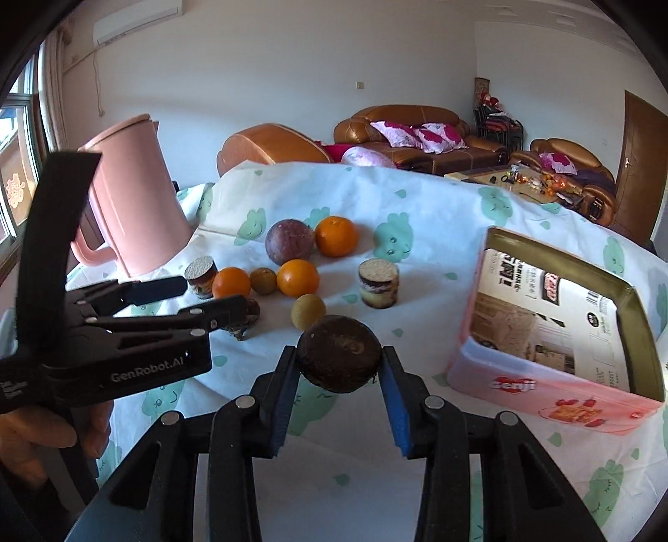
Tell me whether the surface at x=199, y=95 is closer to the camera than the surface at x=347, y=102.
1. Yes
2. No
1.
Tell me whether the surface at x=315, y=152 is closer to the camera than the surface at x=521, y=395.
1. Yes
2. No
2.
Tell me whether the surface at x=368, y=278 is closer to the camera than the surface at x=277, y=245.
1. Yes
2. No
1.
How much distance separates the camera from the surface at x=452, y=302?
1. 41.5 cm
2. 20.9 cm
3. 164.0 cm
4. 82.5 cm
2.
